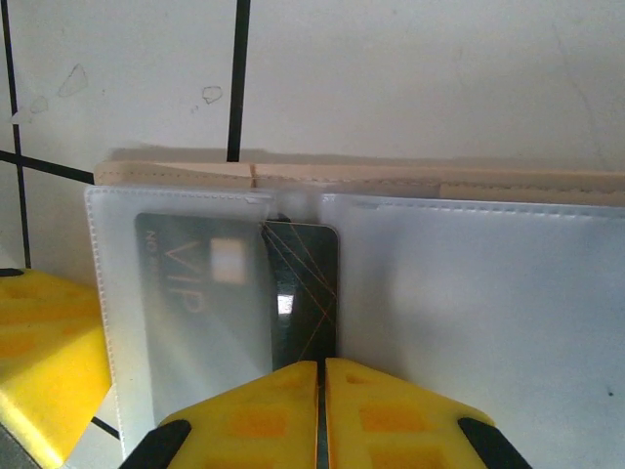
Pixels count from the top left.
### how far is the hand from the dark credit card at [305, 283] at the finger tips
The dark credit card at [305, 283] is located 1.0 inches from the end effector's fingertips.

